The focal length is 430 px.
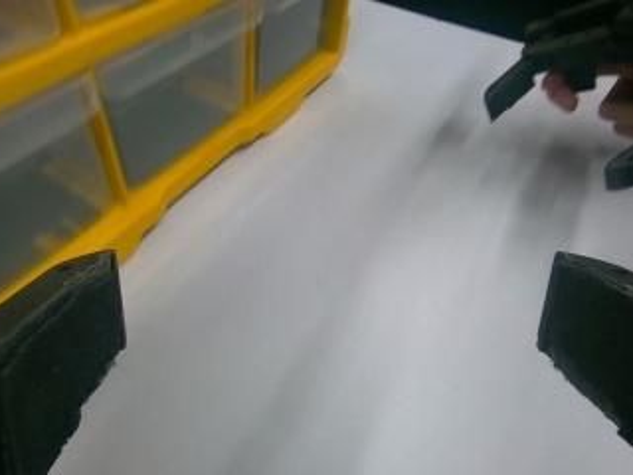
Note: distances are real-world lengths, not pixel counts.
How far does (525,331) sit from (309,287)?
0.410ft

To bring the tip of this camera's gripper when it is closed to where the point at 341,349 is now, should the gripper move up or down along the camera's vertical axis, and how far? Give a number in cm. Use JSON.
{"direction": "down", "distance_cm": 5.2}

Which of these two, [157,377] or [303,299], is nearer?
[157,377]

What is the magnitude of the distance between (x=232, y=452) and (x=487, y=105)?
277 millimetres

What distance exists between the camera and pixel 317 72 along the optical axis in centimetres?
36.4

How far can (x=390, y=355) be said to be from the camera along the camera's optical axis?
229mm

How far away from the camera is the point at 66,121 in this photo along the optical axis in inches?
7.05

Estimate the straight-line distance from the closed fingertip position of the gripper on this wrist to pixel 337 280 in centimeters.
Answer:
14.4

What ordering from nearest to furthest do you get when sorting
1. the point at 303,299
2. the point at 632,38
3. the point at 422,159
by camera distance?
the point at 303,299, the point at 632,38, the point at 422,159

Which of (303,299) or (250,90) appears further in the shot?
(250,90)

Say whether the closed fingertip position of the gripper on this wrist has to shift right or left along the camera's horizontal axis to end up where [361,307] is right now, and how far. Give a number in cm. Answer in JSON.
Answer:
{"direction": "right", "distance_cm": 2.2}

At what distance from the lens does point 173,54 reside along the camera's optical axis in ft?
0.682

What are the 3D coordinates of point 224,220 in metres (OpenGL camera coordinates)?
(-0.060, 0.011, -0.275)

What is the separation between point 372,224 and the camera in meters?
0.289

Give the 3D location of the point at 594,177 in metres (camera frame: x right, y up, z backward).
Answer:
(0.220, 0.048, -0.352)

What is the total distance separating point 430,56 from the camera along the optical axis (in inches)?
17.89

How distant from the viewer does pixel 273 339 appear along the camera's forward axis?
0.226m

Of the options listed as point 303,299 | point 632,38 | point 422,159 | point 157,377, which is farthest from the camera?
point 422,159

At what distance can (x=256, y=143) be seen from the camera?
1.081ft

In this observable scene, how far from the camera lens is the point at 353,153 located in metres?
0.336

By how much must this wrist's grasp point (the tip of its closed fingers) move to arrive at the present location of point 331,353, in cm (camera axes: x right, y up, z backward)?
(0.4, -5.3, -11.2)

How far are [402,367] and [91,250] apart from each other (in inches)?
6.74

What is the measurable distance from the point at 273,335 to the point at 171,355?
0.175 ft

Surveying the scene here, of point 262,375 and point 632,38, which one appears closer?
point 262,375

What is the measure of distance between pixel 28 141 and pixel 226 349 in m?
0.130

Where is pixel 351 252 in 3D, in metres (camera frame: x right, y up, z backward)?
(0.021, -0.009, -0.272)

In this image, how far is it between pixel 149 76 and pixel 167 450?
0.566ft
